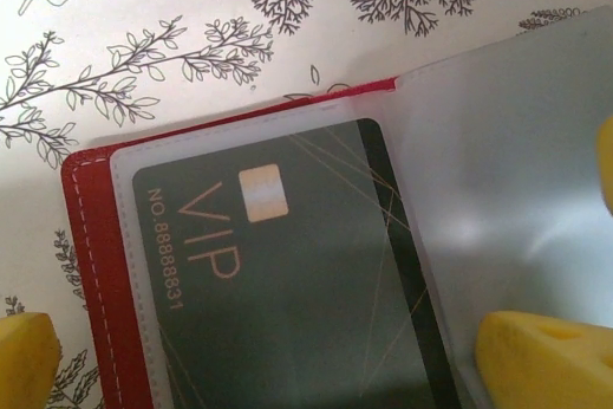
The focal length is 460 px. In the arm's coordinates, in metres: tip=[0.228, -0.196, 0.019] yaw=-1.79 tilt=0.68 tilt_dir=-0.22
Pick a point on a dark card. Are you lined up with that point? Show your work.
Dark card: at (282, 316)
Going straight down, the gripper lands at: (283, 331)
Gap right in the image ≈ -0.001 m
Gap up in the image ≈ 0.003 m
Image right, in the arm's axes = (cos(yaw), sin(yaw)) = (cos(-1.79), sin(-1.79)) = (-0.217, -0.976)
Image up, in the arm's axes = (-sin(yaw), cos(yaw)) = (0.976, -0.217)
Move = gap right × image right + gap up × image up = -0.001 × (-0.217, -0.976) + 0.003 × (0.976, -0.217) = (0.003, 0.000) m
Goal = tip + move = (0.228, -0.196) + (0.003, 0.000) = (0.231, -0.196) m
Length of the move = √(0.003² + 0.000²) = 0.003 m
Lined up (within 0.02 m)? 0.003 < 0.02, so yes
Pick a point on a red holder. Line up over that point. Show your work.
Red holder: at (93, 268)
Going straight down, the gripper lands at: (283, 331)
Gap right in the image ≈ -0.041 m
Gap up in the image ≈ 0.013 m
Image right, in the arm's axes = (cos(yaw), sin(yaw)) = (cos(-1.79), sin(-1.79)) = (-0.217, -0.976)
Image up, in the arm's axes = (-sin(yaw), cos(yaw)) = (0.976, -0.217)
Move = gap right × image right + gap up × image up = -0.041 × (-0.217, -0.976) + 0.013 × (0.976, -0.217) = (0.022, 0.037) m
Goal = tip + move = (0.228, -0.196) + (0.022, 0.037) = (0.250, -0.159) m
Length of the move = √(0.022² + 0.037²) = 0.043 m
Lined up before moving (within 0.02 m)? 0.043 ≥ 0.02, so no
